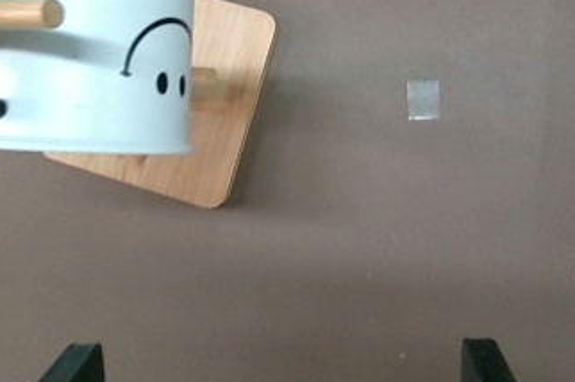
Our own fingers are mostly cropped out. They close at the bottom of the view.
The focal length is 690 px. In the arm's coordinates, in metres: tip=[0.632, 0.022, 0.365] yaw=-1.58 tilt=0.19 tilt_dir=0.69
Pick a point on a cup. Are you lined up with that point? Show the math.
Cup: pixel (83, 45)
Going straight down, the gripper lands at: (376, 209)
Offset right in the image ≈ -0.094 m
Offset up in the image ≈ 0.092 m
Image right, in the arm's axes = (cos(yaw), sin(yaw)) = (cos(-1.58), sin(-1.58)) = (-0.009, -1.000)
Image up, in the arm's axes = (-sin(yaw), cos(yaw)) = (1.000, -0.009)
Move = offset right × image right + offset up × image up = -0.094 × (-0.009, -1.000) + 0.092 × (1.000, -0.009) = (0.093, 0.093) m
Goal = tip + move = (0.632, 0.022) + (0.093, 0.093) = (0.725, 0.115) m
Distance to move = √(0.093² + 0.093²) = 0.132 m
Lined up (within 0.02 m)? 0.132 ≥ 0.02, so no
